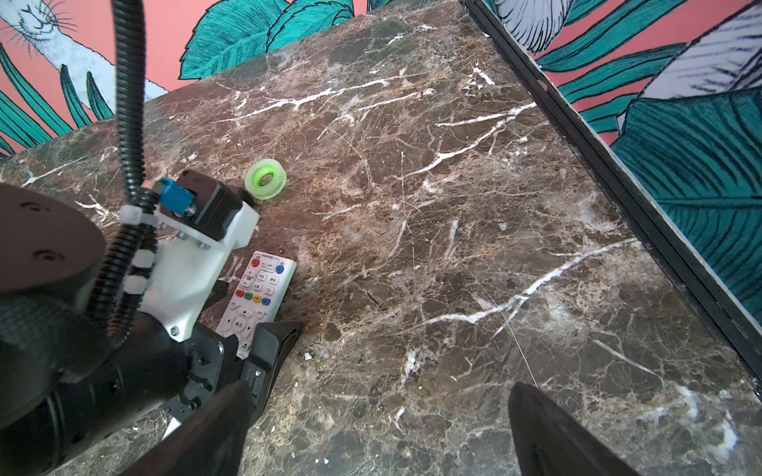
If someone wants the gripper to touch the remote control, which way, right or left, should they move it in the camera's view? left
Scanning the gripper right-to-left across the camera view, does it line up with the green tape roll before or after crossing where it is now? after
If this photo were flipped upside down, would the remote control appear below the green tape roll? no
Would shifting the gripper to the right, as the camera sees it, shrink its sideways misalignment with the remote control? no
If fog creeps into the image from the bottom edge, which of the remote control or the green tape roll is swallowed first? the remote control
